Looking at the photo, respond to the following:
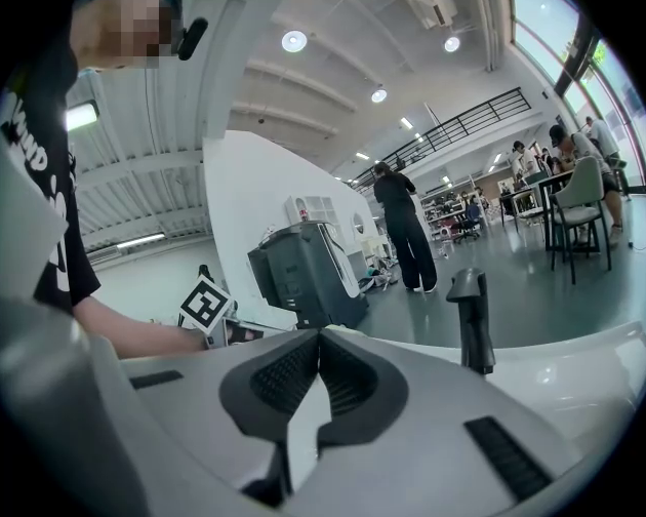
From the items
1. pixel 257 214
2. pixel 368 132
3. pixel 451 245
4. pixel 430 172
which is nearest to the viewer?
pixel 257 214

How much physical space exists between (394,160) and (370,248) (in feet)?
17.538

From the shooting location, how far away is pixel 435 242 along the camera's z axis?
4215 mm

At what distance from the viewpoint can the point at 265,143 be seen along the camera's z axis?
9.024ft

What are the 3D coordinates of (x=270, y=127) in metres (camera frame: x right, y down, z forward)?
(-2.017, -4.971, 4.664)

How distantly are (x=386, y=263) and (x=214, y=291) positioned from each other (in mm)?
3430

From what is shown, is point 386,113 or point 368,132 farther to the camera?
point 368,132

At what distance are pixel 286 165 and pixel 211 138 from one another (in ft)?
6.252

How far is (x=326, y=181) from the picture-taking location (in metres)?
3.655

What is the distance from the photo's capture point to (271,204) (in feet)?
8.330

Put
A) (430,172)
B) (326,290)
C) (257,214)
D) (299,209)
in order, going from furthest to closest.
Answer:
(430,172), (299,209), (257,214), (326,290)

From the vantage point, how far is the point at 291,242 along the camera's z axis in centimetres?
123.7

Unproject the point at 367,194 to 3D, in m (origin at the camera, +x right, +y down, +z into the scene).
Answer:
(2.094, -2.996, 6.799)

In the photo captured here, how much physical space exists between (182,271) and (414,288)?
5.095 meters

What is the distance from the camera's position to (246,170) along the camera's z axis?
91.84 inches

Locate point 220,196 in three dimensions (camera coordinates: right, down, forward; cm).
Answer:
(-99.3, -59.7, 128.7)

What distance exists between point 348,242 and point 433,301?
244.8cm

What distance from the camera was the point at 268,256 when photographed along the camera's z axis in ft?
4.770

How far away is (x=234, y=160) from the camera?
2.203 m

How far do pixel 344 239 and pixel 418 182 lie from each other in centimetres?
490.3

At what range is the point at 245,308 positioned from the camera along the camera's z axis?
1264 millimetres

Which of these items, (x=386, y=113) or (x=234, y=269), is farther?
(x=386, y=113)
